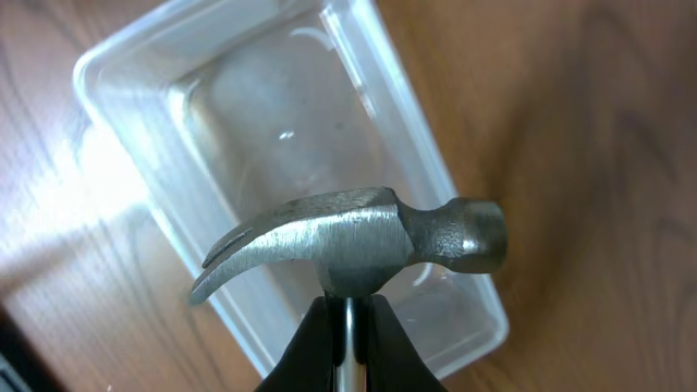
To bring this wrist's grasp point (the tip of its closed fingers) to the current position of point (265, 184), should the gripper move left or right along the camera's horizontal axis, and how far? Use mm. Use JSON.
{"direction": "left", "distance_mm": 75}

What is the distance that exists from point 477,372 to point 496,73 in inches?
12.85

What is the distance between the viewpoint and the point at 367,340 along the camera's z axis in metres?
0.084

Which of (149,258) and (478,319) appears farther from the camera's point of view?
(149,258)

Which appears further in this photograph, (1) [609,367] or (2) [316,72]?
(1) [609,367]

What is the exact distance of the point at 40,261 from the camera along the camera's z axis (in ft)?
1.069

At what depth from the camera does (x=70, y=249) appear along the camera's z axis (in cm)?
32.7

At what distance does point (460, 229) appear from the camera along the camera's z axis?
0.070 meters

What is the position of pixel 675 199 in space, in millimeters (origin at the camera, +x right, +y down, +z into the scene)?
(358, 6, 379)

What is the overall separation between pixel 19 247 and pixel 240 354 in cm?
22.8

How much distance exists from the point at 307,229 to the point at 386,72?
0.181 meters

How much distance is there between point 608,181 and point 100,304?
1.731 ft

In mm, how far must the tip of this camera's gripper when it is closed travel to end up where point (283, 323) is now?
294

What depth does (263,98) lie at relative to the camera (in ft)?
1.034

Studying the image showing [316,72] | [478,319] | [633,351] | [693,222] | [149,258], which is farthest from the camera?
[633,351]

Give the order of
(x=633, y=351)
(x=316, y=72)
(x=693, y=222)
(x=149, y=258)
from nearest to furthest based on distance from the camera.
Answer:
(x=316, y=72), (x=149, y=258), (x=693, y=222), (x=633, y=351)

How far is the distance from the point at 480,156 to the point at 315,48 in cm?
18.7

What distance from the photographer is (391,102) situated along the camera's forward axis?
1.073ft

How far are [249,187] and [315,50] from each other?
0.451ft

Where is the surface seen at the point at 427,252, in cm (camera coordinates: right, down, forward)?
(1.6, 1.1, 7.1)

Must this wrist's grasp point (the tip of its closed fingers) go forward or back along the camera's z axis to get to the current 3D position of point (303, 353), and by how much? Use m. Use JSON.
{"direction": "back", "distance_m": 0.030}

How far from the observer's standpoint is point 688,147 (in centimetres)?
36.7

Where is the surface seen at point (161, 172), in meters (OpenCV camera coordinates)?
(-0.167, -0.020, 0.320)

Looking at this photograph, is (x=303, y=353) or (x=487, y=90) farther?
(x=487, y=90)

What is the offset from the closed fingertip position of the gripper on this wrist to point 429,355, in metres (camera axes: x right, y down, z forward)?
(0.071, 0.100, 0.199)

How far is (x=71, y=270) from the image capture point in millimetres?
331

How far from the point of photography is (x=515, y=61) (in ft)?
1.084
